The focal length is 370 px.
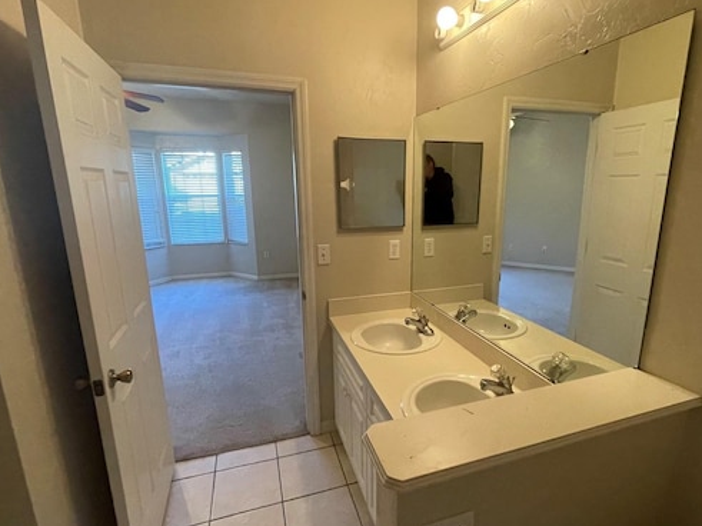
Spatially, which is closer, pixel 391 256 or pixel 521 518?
pixel 521 518

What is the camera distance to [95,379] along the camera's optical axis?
4.05ft

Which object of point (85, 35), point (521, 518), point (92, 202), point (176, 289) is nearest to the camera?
point (521, 518)

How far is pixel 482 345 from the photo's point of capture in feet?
5.20

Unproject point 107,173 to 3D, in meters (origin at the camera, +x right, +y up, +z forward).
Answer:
(-0.88, 0.32, 1.47)

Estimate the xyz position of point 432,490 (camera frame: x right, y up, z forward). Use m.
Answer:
(0.17, -0.46, 0.71)

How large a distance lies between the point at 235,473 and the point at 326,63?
226 centimetres

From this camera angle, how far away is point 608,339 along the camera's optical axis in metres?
1.08

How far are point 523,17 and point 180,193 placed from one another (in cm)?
596

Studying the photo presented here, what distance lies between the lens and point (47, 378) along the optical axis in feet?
4.02

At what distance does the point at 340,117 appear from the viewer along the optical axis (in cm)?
202

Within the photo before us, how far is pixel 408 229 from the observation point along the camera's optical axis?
221 centimetres

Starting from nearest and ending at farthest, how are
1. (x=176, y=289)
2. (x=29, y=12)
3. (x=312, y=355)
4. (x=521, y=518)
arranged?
1. (x=521, y=518)
2. (x=29, y=12)
3. (x=312, y=355)
4. (x=176, y=289)

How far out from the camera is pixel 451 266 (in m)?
1.95

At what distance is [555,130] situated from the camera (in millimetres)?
1245

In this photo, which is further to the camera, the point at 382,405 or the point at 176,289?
the point at 176,289

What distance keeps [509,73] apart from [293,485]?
86.6 inches

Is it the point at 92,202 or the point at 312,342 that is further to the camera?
the point at 312,342

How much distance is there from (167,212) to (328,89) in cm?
509

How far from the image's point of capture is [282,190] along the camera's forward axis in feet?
20.2

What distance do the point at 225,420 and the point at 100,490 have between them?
3.36ft

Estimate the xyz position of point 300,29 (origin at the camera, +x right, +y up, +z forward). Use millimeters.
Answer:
(-234, 1166, 1907)

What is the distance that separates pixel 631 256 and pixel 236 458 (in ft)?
7.34
